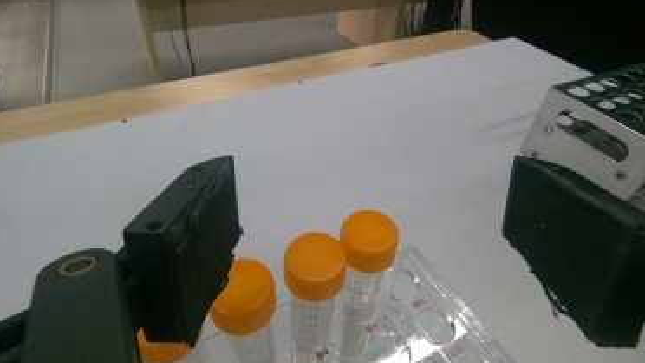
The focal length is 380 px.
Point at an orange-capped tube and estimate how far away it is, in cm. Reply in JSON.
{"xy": [245, 306], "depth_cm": 11.0}
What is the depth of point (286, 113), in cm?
40.9
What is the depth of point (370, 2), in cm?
172.4
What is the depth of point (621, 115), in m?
0.306
